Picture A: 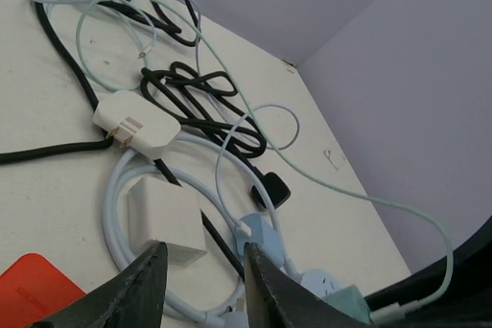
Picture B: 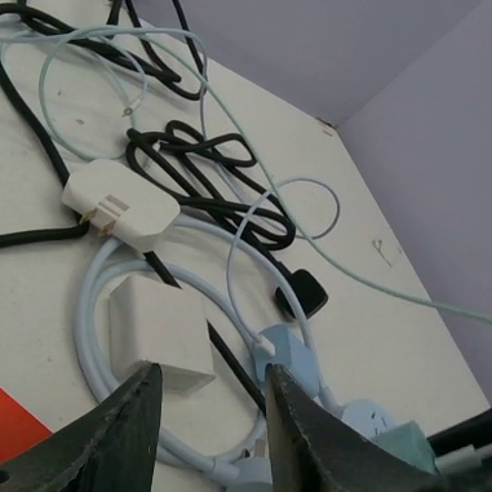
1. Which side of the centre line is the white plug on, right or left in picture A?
left
